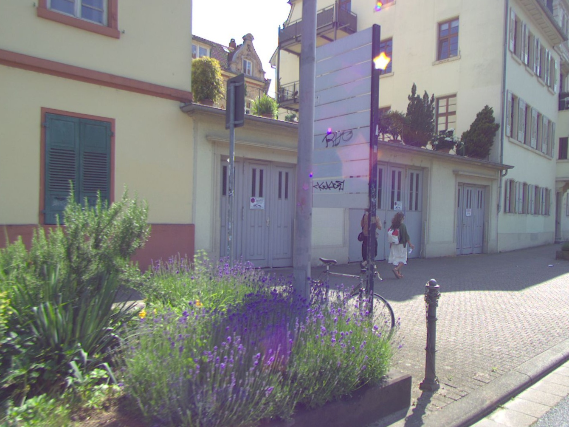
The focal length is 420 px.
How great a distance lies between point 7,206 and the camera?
7.43 metres

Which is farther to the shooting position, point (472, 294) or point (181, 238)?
point (181, 238)

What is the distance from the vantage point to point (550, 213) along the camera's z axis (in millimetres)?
24380

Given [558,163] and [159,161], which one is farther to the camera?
[558,163]

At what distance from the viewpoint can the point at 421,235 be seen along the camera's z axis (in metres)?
15.1

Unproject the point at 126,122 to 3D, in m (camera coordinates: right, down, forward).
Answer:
(-3.26, -1.81, 8.77)

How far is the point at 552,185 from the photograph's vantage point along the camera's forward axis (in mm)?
24318

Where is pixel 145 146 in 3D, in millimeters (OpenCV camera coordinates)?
(-2957, -1362, 9004)

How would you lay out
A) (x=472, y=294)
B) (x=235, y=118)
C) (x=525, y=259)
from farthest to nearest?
1. (x=525, y=259)
2. (x=472, y=294)
3. (x=235, y=118)

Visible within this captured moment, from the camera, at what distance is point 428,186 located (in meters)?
15.0

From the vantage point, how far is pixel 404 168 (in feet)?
47.7

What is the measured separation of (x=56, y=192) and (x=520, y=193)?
1964cm

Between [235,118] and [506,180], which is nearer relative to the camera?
[235,118]

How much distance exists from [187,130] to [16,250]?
19.7 feet

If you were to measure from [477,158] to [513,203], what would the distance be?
528 centimetres

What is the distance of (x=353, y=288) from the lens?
8648mm

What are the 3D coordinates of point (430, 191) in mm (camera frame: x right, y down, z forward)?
(5223, -736, 15029)

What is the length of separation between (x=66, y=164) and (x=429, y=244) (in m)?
11.8

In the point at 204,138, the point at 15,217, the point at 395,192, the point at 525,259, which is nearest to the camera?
the point at 15,217

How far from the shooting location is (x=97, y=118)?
840cm

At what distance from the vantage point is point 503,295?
26.3ft

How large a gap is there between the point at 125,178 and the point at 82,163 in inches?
34.5

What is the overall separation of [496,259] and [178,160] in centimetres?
1184
